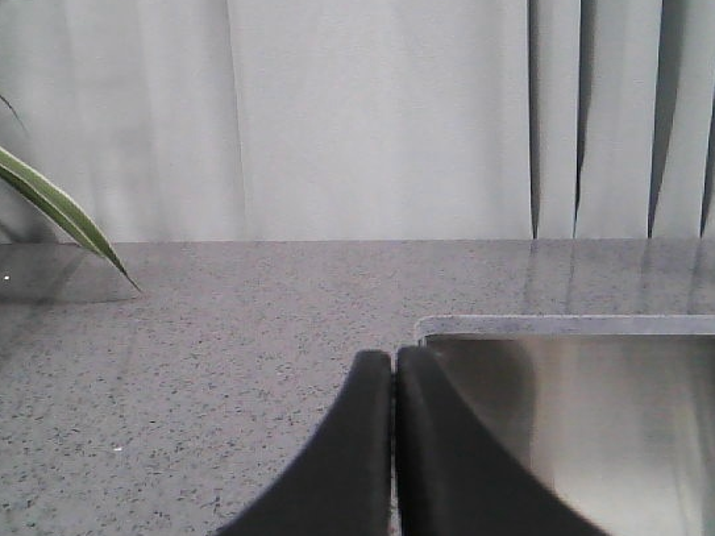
### From where this photo was taken, how far away is the plant leaf @ x=26, y=192, in mm? A rough figure will do. Reply in plain English.
It's roughly 487 mm from the lens.

### What is the depth value of the spot at pixel x=181, y=212, in mm? A rough figure will do. Reply in plain English.
636 mm, roughly.

### I need to know if the spot at pixel x=170, y=368 is closer than 300 mm to the camera. Return a boolean.
false

### Of the spot at pixel x=436, y=374 and the spot at pixel x=21, y=253, which has the smaller depth? Reply in plain English.
Should be the spot at pixel x=436, y=374.

### Where along the depth axis is the spot at pixel x=48, y=136, counting from the camera, in mm? A rough figure will do. Reply in plain English.
Close to 623 mm.

### Work out which of the spot at pixel x=260, y=354 and the spot at pixel x=394, y=398 is closer to the camera. Reply in plain English.
Pretty sure it's the spot at pixel x=394, y=398.

### Work out how far the spot at pixel x=260, y=354 is from the plant leaf @ x=26, y=192. (in mm) A rough figure will do. Reply in plain English.
Looks like 231 mm.

### How far apart, point to point, are the spot at pixel x=48, y=136 and the spot at pixel x=21, y=253, in mm? A rough figure will do. Reply in plain English.
That's roughly 116 mm.

